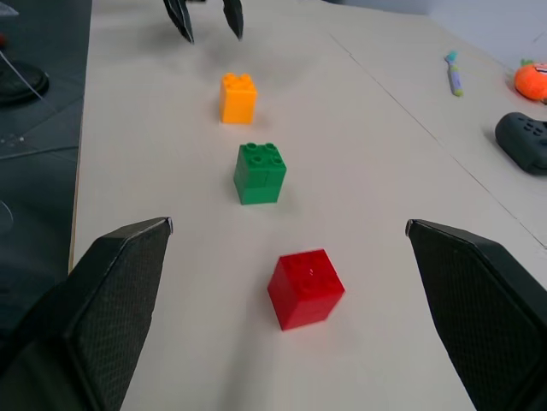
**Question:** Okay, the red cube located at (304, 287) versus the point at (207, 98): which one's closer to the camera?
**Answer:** The red cube located at (304, 287), it seems.

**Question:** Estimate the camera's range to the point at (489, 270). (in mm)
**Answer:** The camera is 66 millimetres from the point at (489, 270).

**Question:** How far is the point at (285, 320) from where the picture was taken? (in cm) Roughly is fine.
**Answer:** Approximately 20 centimetres.

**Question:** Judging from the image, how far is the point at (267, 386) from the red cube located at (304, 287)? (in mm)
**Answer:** ~56 millimetres

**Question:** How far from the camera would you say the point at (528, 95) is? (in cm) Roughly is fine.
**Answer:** That's 61 centimetres.

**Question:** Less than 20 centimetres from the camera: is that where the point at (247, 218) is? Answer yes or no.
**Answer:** No

